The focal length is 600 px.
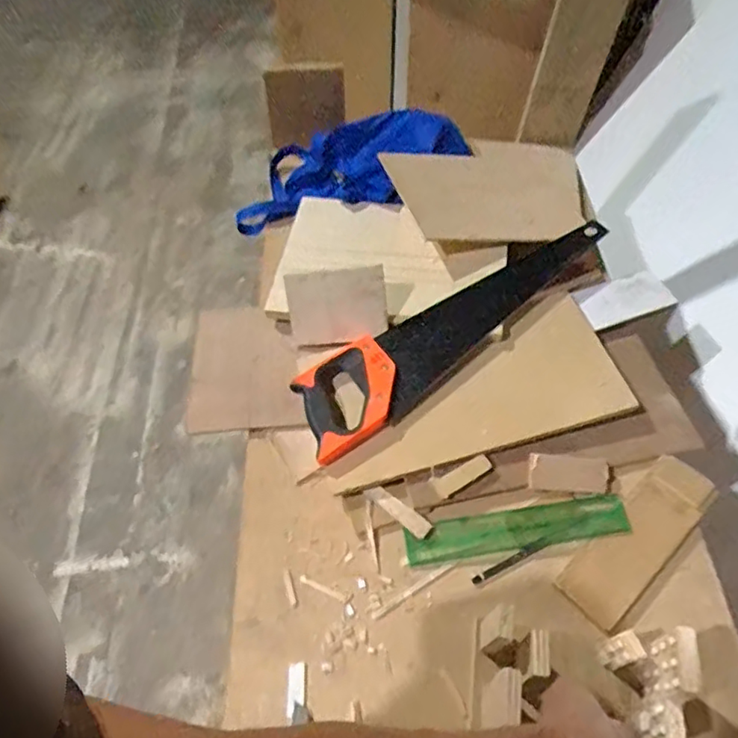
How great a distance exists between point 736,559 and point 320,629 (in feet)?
2.31

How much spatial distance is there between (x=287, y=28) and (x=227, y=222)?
558mm

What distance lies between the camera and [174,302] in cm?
173.8

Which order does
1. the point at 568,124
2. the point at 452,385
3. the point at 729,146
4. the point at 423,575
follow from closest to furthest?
the point at 423,575 < the point at 452,385 < the point at 568,124 < the point at 729,146

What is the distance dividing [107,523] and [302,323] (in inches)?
42.29

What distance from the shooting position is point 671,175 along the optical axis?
4.033ft

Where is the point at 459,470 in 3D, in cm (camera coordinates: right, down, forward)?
(10.6, 11.9, 69.4)

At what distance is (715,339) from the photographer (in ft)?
3.57

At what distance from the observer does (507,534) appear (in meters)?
0.68

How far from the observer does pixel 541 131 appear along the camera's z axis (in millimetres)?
1001

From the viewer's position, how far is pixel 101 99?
1.71 m

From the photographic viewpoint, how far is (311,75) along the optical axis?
92.2cm

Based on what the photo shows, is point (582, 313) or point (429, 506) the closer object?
point (429, 506)

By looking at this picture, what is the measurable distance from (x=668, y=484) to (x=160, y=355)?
4.531 feet

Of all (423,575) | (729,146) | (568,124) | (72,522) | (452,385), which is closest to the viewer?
(423,575)

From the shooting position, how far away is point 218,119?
175.4cm

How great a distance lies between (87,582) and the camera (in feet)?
4.62

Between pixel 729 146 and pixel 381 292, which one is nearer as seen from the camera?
pixel 381 292

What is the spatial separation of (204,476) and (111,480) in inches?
9.42

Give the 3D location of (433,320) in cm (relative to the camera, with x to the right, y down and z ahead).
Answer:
(8.4, -6.3, 77.5)

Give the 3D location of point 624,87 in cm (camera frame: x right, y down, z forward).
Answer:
(75.7, -83.4, 176.0)

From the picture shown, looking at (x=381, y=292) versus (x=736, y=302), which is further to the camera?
(x=736, y=302)

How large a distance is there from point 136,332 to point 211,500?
1.734 ft
